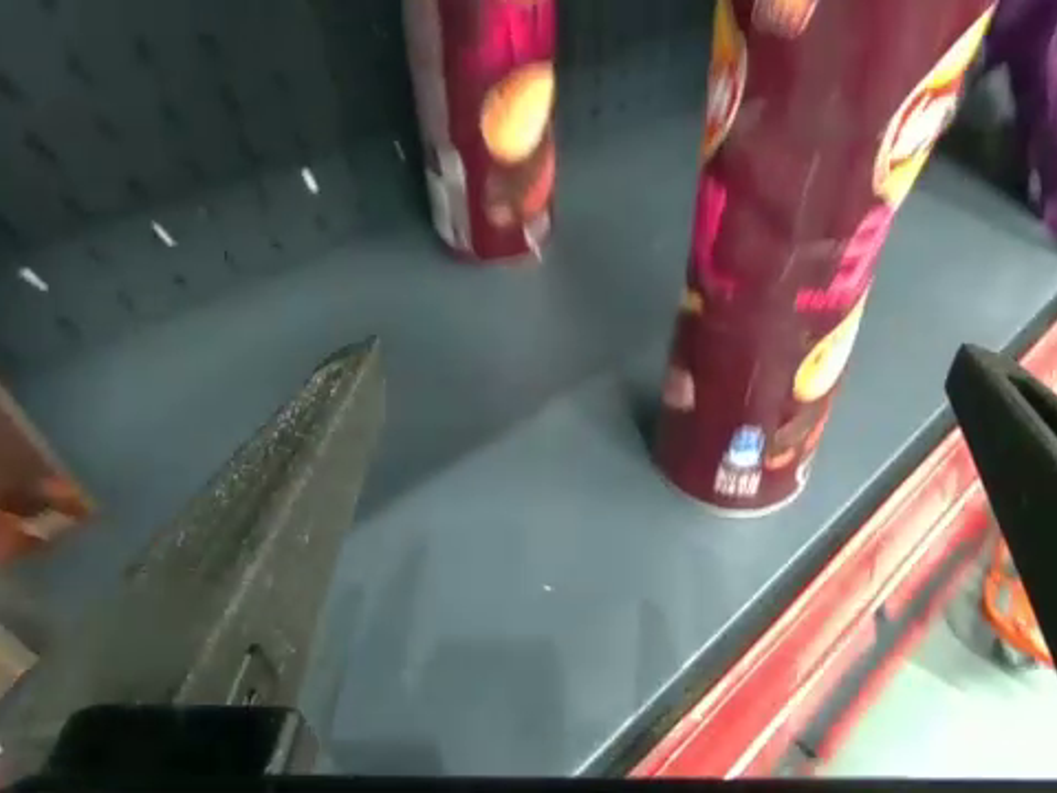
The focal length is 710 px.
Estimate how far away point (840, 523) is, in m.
0.277
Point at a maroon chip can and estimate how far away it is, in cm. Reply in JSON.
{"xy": [476, 40], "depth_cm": 29.6}
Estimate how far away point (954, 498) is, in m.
0.328
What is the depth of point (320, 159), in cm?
34.8
